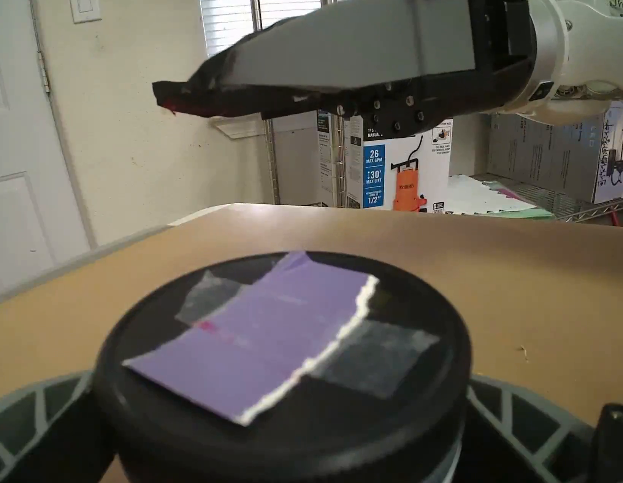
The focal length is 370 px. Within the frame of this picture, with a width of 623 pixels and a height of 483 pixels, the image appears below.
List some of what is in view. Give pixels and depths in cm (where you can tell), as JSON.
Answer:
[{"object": "torn lilac paper swatch", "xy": [253, 336]}, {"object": "black round screw lid", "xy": [338, 426], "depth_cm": 5.1}]

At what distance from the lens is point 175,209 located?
40.71 inches

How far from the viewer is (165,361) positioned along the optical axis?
0.064 meters

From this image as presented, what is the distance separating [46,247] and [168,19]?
712 millimetres

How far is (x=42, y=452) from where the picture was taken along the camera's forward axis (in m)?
0.057

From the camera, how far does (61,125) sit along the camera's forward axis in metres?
0.872

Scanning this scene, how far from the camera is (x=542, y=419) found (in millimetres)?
70

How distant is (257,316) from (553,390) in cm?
14.9

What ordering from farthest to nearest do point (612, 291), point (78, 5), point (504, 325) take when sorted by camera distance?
point (78, 5), point (612, 291), point (504, 325)

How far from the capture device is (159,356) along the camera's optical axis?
0.214 feet

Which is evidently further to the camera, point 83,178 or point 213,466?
point 83,178

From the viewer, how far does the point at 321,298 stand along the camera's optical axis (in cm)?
8.0

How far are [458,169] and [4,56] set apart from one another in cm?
142.6

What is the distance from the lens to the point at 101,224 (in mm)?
983

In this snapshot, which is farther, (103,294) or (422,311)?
(103,294)

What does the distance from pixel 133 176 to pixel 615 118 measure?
4.280 ft

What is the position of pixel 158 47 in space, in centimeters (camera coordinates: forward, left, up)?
(89.2, 38.2, 50.0)

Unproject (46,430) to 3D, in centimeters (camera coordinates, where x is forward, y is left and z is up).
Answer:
(6.0, 5.0, -3.6)
